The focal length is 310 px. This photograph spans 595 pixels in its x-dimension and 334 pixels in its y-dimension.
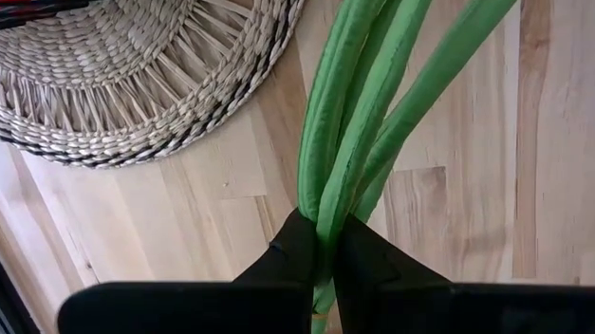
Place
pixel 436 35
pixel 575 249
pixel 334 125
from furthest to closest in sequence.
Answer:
pixel 575 249
pixel 436 35
pixel 334 125

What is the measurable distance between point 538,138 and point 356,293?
0.681 ft

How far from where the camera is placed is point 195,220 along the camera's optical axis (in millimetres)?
273

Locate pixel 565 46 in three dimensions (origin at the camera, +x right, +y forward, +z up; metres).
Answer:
(0.163, 0.185, 0.074)

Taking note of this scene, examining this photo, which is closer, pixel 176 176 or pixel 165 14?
pixel 165 14

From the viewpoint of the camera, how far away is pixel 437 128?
8.39 inches

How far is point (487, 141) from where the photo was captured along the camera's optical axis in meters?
0.210

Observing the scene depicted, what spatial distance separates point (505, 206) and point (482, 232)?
0.085ft

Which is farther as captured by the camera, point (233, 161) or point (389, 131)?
point (233, 161)

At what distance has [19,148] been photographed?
270 millimetres

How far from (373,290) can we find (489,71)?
7.71 inches

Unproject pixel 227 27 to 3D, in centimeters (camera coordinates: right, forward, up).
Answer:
(-4.8, 21.1, 9.5)

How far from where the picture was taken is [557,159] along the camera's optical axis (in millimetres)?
206

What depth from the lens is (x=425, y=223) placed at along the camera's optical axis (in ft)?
0.778

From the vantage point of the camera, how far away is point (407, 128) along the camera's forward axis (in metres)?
0.090

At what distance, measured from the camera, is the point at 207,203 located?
0.265 metres

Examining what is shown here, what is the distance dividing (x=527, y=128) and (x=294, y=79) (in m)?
0.161

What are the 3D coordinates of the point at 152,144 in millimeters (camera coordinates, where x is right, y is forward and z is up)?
(-117, 248, 18)

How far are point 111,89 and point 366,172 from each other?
0.226 metres

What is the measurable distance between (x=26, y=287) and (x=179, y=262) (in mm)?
199

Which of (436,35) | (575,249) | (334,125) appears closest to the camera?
(334,125)

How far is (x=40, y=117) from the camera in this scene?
0.259 meters

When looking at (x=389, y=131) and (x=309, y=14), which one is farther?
(x=309, y=14)
